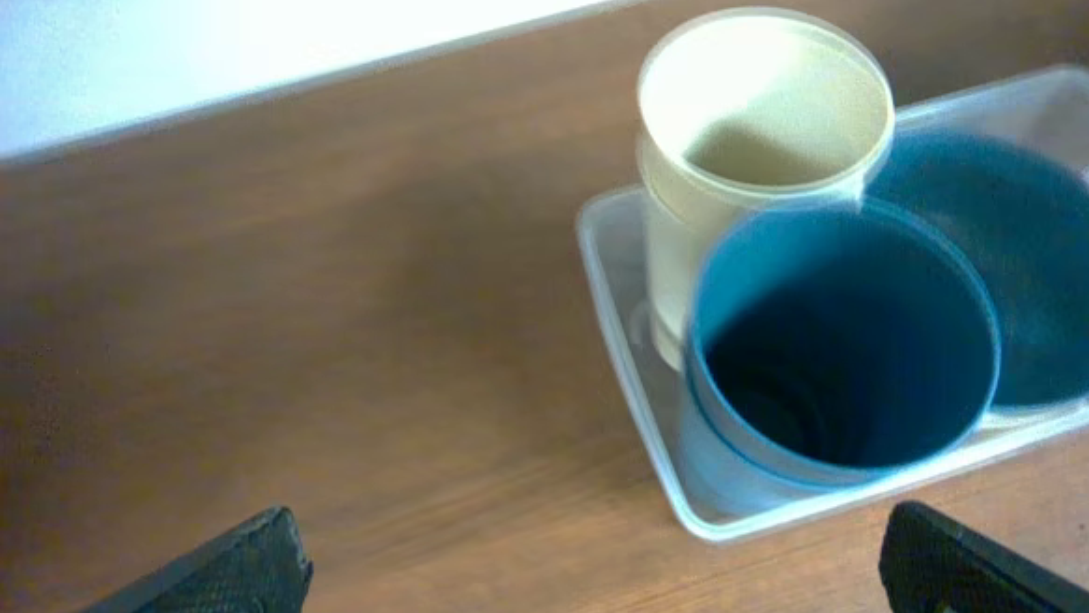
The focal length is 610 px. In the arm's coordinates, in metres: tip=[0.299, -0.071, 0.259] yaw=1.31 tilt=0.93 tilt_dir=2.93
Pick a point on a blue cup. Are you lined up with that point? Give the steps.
Blue cup: pixel (845, 339)
Spot straight below the gripper: (630, 603)
Error right in the picture ~ 0.097 m
Error up in the picture ~ 0.101 m
Picture right, in the arm's axes = (cos(yaw), sin(yaw)) = (cos(1.31), sin(1.31)) = (0.258, 0.966)
Picture up, in the arm's axes = (-sin(yaw), cos(yaw)) = (-0.966, 0.258)
Move = error right * picture right + error up * picture up = 0.097 * (0.258, 0.966) + 0.101 * (-0.966, 0.258) = (-0.073, 0.120) m
Goal = tip + move = (0.299, -0.071) + (-0.073, 0.120) = (0.226, 0.049) m
Distance to move = sqrt((-0.073)**2 + 0.120**2) = 0.140 m
Lined up (within 0.02 m)? 0.140 >= 0.02, so no
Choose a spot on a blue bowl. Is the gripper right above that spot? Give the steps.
Blue bowl: pixel (1048, 245)
Spot straight below the gripper: (630, 603)
Error right in the picture ~ 0.246 m
Error up in the picture ~ 0.186 m
Picture right, in the arm's axes = (cos(yaw), sin(yaw)) = (cos(1.31), sin(1.31)) = (0.258, 0.966)
Picture up, in the arm's axes = (-sin(yaw), cos(yaw)) = (-0.966, 0.258)
Move = error right * picture right + error up * picture up = 0.246 * (0.258, 0.966) + 0.186 * (-0.966, 0.258) = (-0.116, 0.286) m
Goal = tip + move = (0.299, -0.071) + (-0.116, 0.286) = (0.183, 0.215) m
Distance to move = sqrt((-0.116)**2 + 0.286**2) = 0.309 m
Lined up (within 0.02 m)? 0.309 >= 0.02, so no
